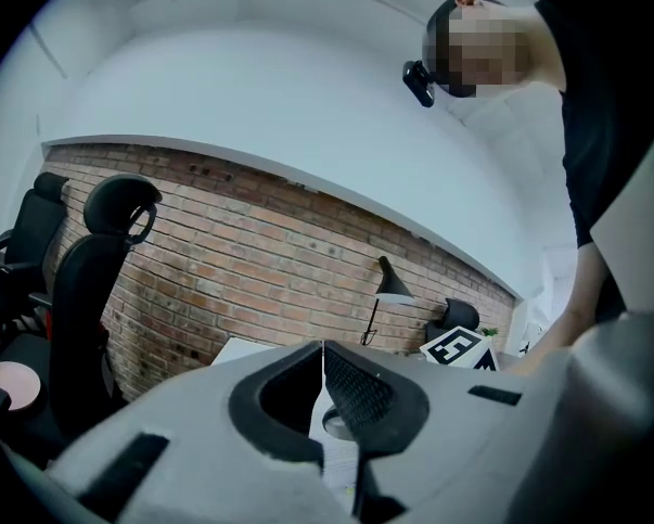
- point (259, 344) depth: 59 centimeters
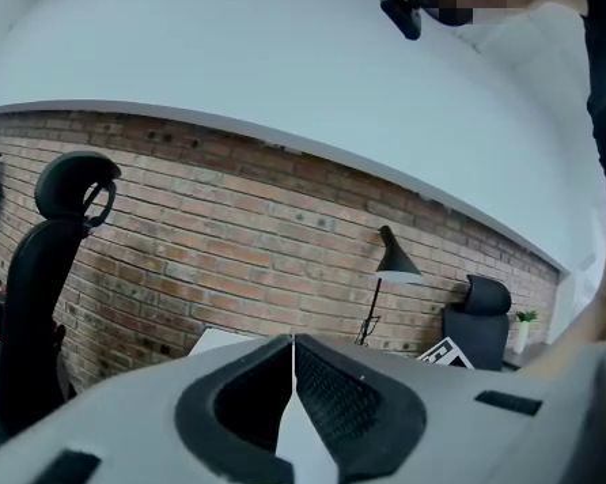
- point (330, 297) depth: 75 centimeters
